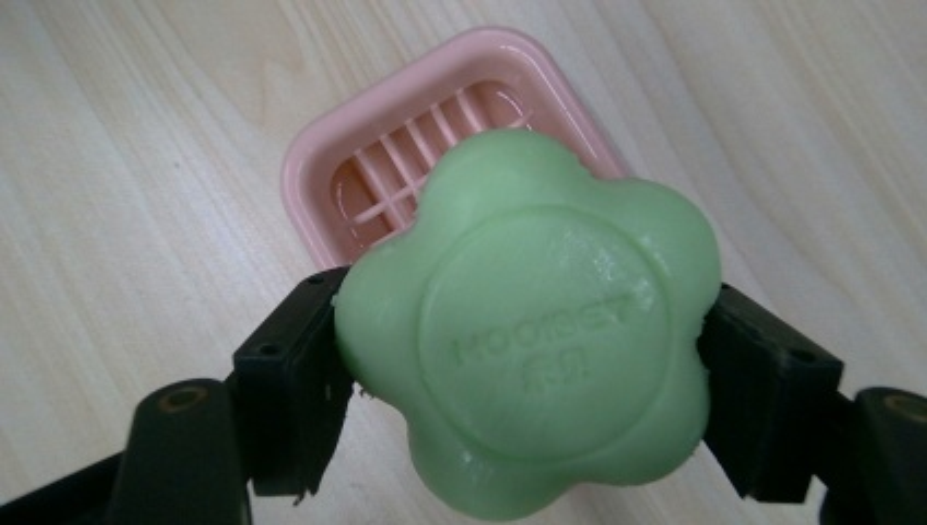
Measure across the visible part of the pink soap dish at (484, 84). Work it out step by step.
Real size ≈ 8.3 cm
Edges: (282, 187), (573, 94)
Size in pixels = √((573 - 282)² + (187 - 94)²) = 305 px
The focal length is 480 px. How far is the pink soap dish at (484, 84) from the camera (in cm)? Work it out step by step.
Depth = focal length × real size / size in pixels = 480 × 8.3 / 305 = 13.1 cm
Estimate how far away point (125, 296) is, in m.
0.164
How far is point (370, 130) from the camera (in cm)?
13.2
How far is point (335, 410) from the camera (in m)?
0.082
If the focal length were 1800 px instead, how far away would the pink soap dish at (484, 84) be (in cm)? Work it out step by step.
Depth = focal length × real size / size in pixels = 1800 × 8.3 / 305 = 49.0 cm
